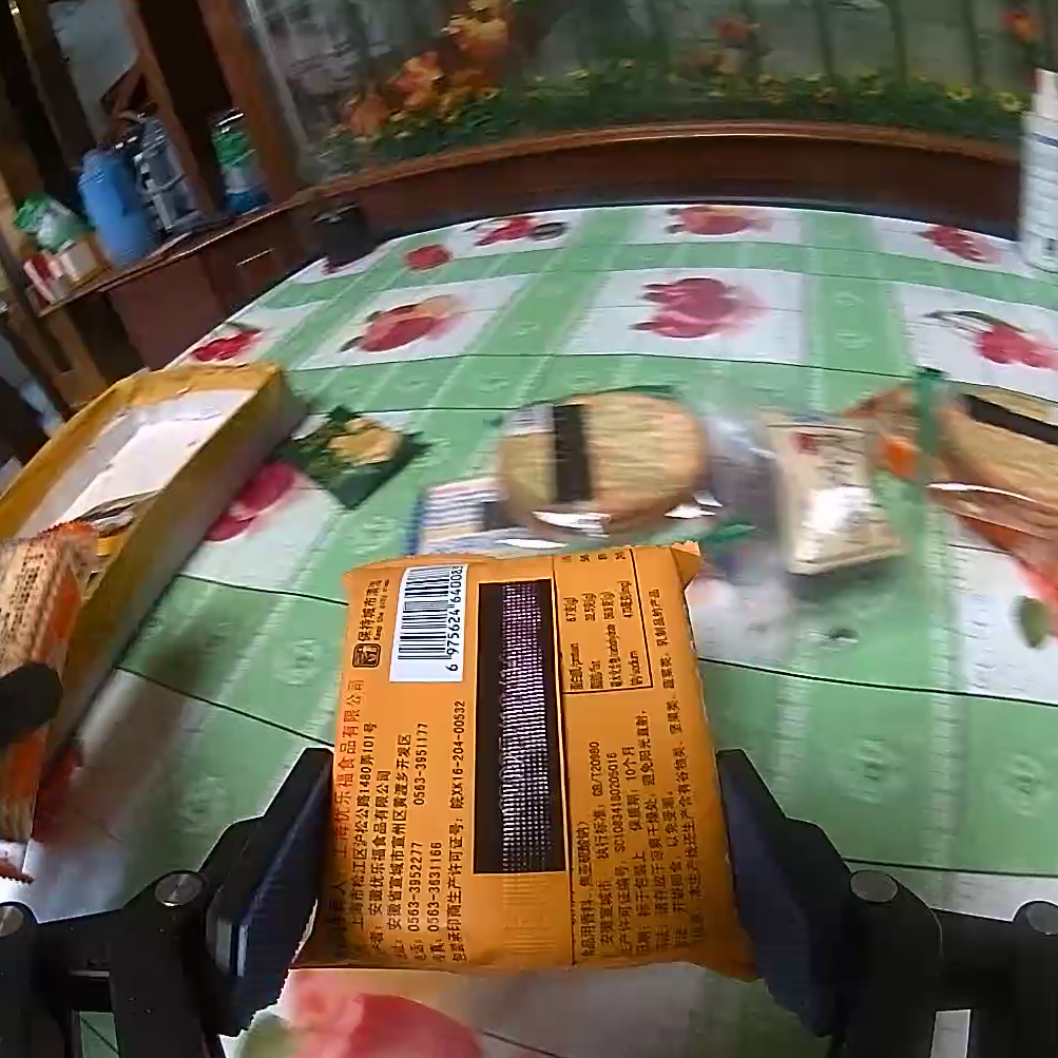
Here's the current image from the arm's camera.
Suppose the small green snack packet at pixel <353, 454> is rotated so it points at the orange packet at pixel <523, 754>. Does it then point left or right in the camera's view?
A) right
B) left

A

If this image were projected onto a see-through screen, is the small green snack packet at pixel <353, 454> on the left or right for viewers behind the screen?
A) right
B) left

A

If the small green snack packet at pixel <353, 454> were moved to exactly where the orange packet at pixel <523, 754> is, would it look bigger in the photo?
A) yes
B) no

A

